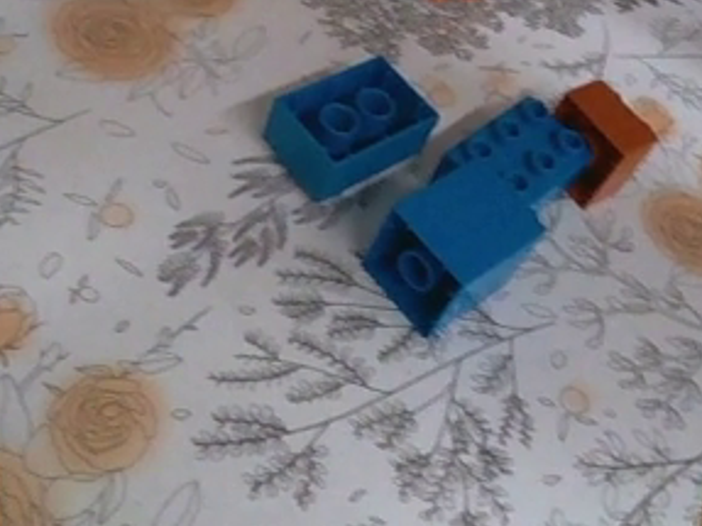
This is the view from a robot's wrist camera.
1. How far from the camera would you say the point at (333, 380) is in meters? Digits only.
0.275
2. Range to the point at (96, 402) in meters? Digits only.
0.251
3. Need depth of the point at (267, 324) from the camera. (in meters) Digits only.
0.279
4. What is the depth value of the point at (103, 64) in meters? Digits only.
0.314
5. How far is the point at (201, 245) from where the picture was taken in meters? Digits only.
0.287
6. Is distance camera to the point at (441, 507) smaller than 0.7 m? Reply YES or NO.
YES
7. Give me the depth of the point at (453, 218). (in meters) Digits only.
0.279
